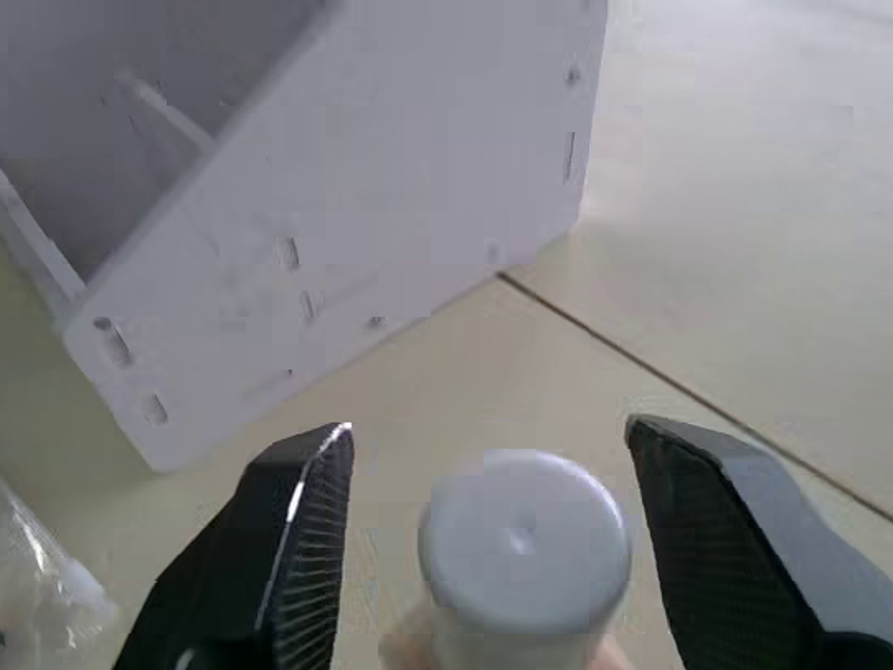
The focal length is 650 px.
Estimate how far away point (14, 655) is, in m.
0.173
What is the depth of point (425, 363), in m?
0.239
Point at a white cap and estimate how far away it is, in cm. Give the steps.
Location: (524, 537)
Edge pixels: (420, 543), (629, 543)
Size in pixels = 629 − 420 = 209 px
Real size ≈ 2.8 cm
Depth = focal length × real size / size in pixels = 650 × 2.8 / 209 = 8.7 cm
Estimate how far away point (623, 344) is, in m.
0.240
